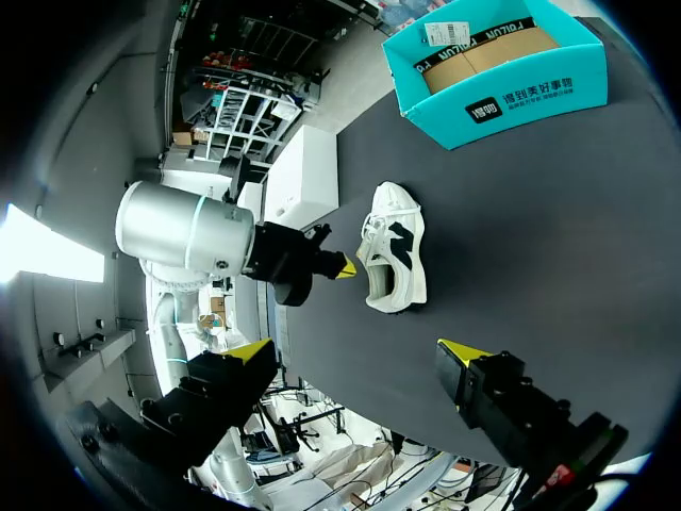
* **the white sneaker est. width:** 12.6 cm.
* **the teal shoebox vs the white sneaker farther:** The white sneaker.
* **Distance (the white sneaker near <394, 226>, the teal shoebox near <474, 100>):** 28.9 cm.
